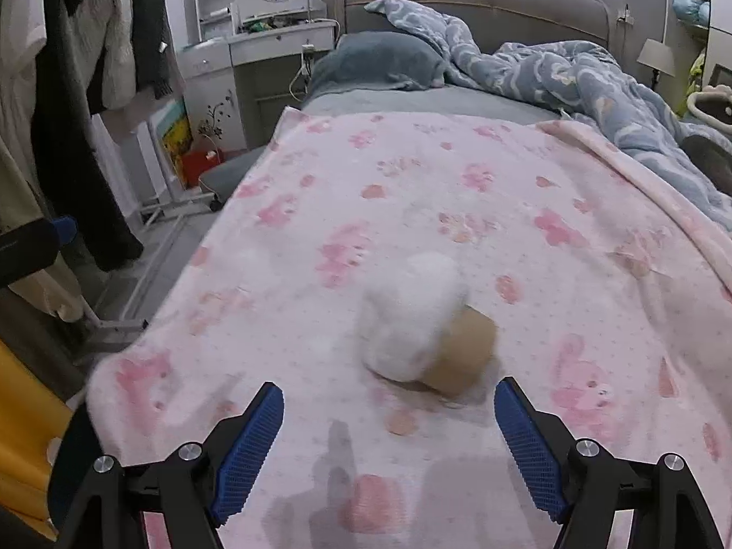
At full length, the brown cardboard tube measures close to 4.2 centimeters.
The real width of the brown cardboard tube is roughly 2.3 centimeters.
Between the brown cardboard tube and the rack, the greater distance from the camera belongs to the rack.
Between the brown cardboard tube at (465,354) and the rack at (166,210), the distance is 144.9 centimeters.
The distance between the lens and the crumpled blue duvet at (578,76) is 49.0 centimeters.
